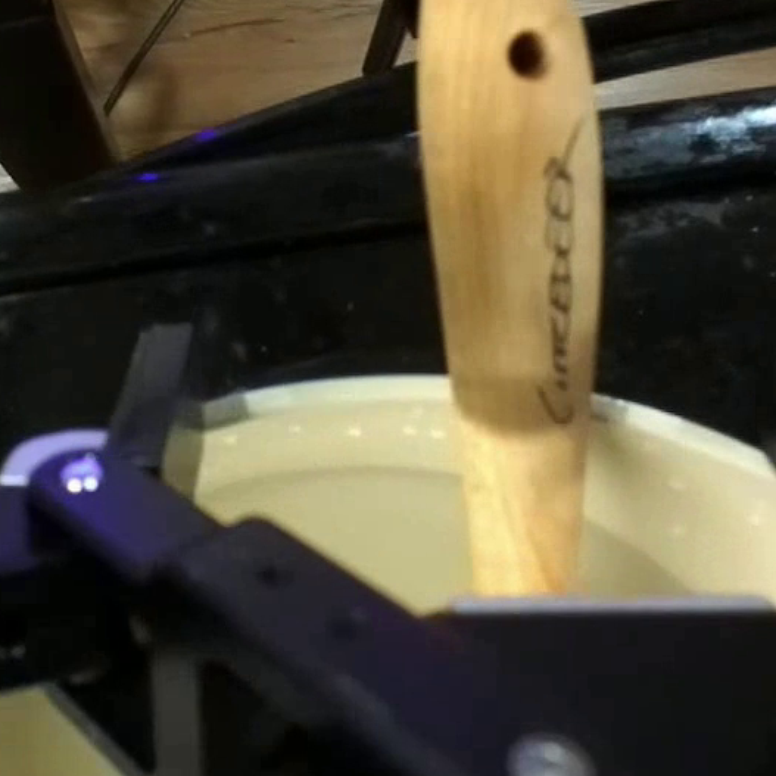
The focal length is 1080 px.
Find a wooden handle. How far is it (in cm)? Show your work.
Location: (502, 68)
Edge pixels: (433, 248), (601, 233)
Size in pixels = √((601 - 433)² + (248 - 233)²) = 169 px
Real size ≈ 2.2 cm
Distance = focal length · real size / size in pixels = 1080 · 2.2 / 169 = 14.1 cm
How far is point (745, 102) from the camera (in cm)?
29.8
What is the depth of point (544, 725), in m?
0.072
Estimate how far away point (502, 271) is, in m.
0.138
